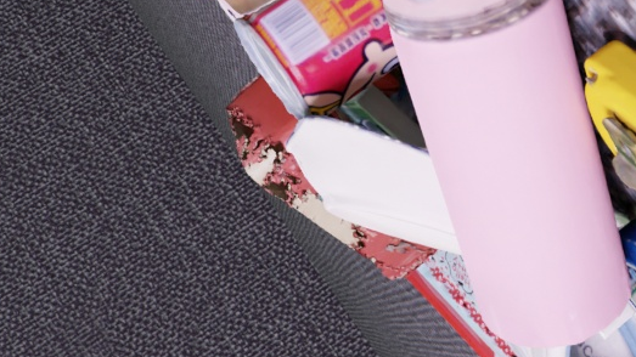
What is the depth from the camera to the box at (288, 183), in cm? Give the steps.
Edges: (231, 100), (406, 276)
Real size parallel to the image plane ~ 16.9 cm
Apparent size = sqrt((406 - 231)**2 + (276 - 100)**2) = 248 px
Focal length ~ 1120 px
Distance = focal length * real size / apparent size = 1120 * 16.9 / 248 = 76.3 cm
